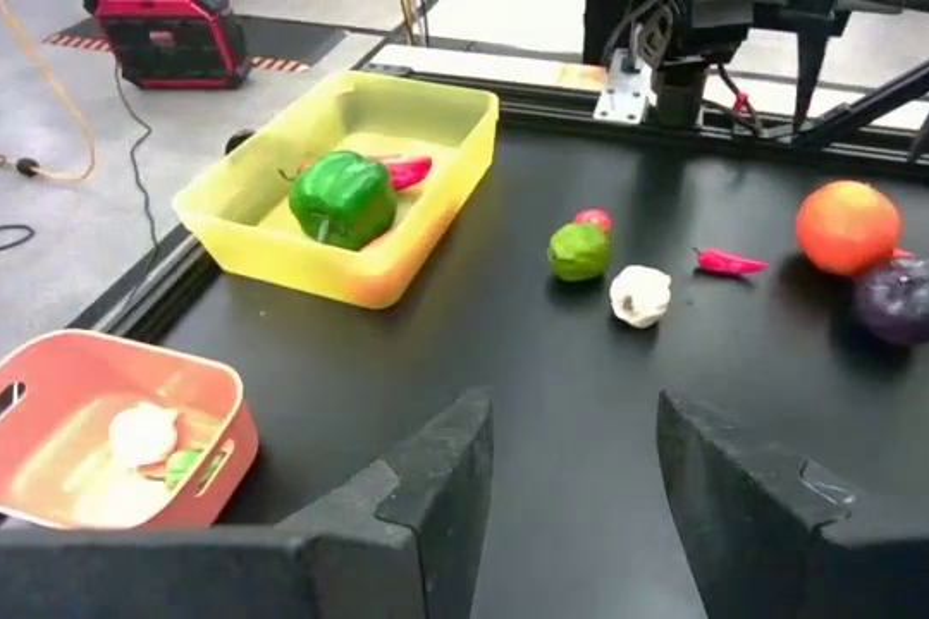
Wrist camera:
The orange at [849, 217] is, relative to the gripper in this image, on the right.
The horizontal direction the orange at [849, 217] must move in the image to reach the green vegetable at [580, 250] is left.
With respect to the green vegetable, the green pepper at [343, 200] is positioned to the left in the frame.
